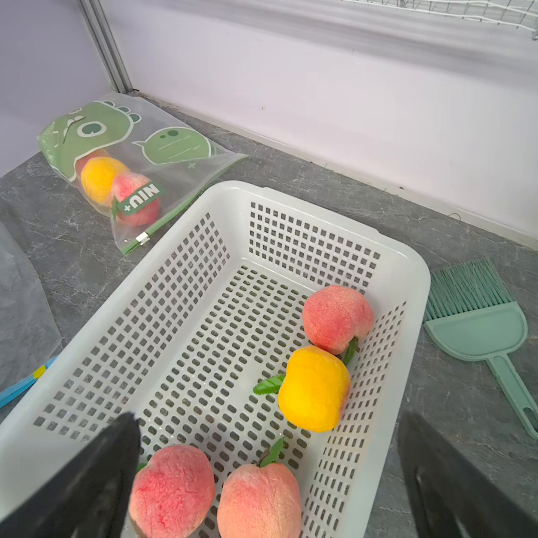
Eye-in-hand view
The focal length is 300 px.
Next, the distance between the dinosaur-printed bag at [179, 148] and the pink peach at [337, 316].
39.0 cm
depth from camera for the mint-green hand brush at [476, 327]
36.4 cm
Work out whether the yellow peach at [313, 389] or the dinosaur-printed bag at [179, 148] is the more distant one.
the dinosaur-printed bag
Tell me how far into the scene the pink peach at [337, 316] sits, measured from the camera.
30.9 cm
